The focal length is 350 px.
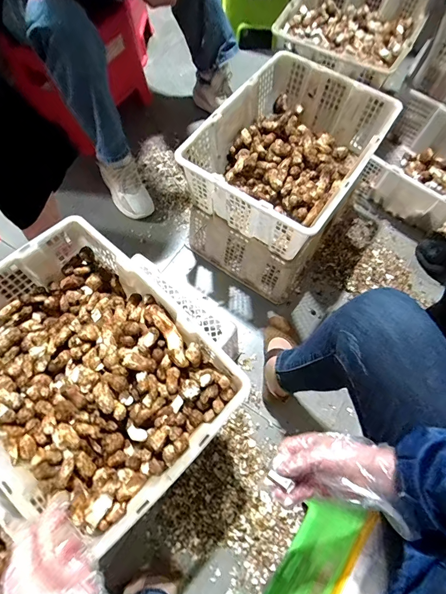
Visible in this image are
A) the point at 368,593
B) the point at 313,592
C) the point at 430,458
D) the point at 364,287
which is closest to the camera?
the point at 430,458

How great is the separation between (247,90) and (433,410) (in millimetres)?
861

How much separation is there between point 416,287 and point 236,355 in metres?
0.581

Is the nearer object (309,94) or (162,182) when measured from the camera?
(309,94)

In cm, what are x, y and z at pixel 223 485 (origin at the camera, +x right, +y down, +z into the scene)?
(0.0, 42.0, 76.9)

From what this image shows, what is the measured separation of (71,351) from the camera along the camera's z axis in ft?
2.109

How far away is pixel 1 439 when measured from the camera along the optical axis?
1.786 feet

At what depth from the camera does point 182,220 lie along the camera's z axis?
3.636 feet

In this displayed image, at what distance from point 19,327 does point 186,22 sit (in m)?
1.094

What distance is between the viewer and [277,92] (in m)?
1.100

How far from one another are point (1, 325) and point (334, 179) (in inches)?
34.37

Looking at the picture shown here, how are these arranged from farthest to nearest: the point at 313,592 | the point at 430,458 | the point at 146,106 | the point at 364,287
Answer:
the point at 146,106
the point at 364,287
the point at 313,592
the point at 430,458

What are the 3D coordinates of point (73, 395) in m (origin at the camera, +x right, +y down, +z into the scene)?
(-0.250, 0.164, 0.579)

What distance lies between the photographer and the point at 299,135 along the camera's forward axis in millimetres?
1017

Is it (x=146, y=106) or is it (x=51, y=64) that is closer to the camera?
(x=51, y=64)

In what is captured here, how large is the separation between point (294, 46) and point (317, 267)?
0.691 meters

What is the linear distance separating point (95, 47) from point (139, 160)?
45.9cm

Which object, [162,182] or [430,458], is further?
[162,182]

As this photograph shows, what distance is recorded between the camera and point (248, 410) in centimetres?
85.8

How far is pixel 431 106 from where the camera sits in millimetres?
1267

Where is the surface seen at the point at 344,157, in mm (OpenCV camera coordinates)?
(359, -413, 1027)

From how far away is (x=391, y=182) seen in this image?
42.11 inches

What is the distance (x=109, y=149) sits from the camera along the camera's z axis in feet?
2.967
